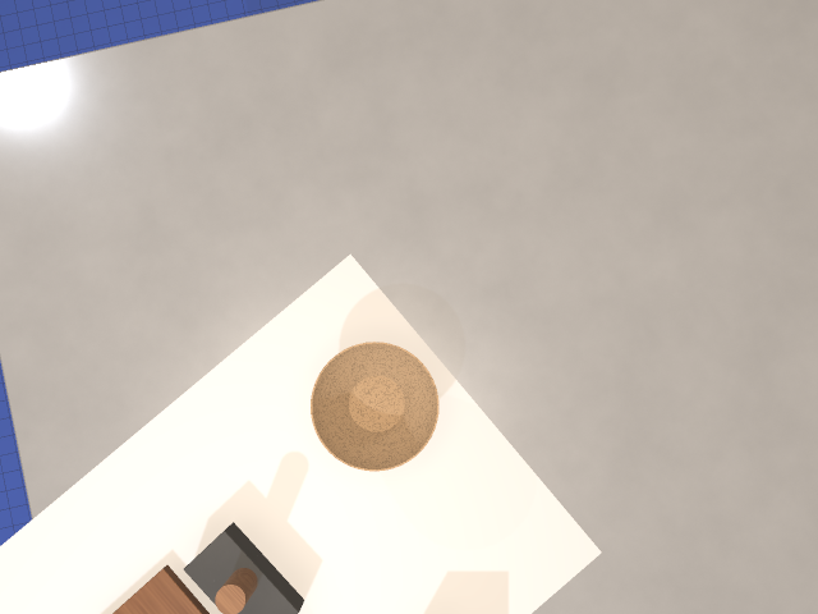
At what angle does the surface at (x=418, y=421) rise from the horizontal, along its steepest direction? About 53°.
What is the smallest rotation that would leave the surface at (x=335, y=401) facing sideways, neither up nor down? About 39°.
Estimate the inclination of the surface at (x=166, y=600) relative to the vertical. About 90°.
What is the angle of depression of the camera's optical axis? About 86°.
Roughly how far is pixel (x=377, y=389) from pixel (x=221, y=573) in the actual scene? About 7.9 in.
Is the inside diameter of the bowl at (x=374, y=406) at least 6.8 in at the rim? No.
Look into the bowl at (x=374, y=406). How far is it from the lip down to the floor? About 1.6 in.
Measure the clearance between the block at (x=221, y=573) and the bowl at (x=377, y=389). About 4.3 in.
